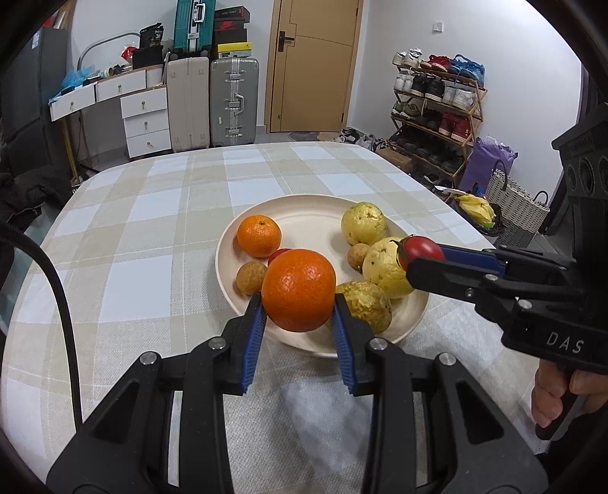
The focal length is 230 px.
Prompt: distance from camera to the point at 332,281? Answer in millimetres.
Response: 109

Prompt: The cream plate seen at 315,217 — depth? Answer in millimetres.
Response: 295

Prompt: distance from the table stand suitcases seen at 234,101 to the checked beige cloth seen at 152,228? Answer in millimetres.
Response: 1812

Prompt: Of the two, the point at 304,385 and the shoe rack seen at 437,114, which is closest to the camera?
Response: point at 304,385

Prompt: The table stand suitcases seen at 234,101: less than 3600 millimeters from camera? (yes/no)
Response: yes

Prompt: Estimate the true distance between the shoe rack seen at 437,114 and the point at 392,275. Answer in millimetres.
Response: 1960

